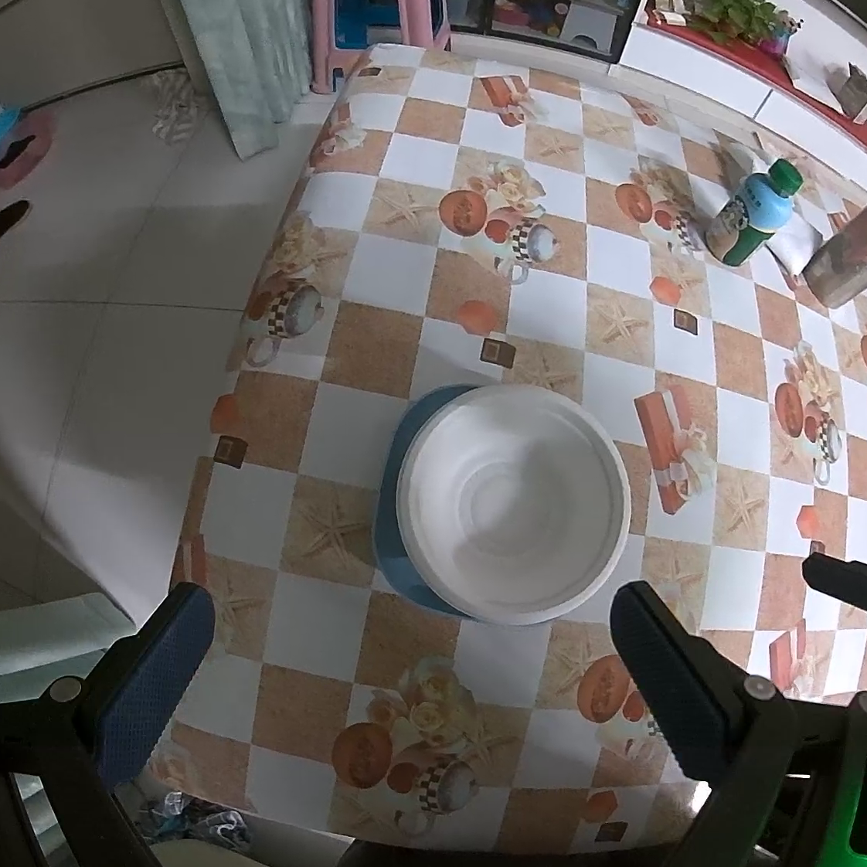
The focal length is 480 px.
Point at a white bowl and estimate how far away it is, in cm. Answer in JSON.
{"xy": [512, 504], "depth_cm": 29.2}
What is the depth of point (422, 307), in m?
0.342
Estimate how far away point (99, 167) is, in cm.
106.1
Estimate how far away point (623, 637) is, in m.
0.102
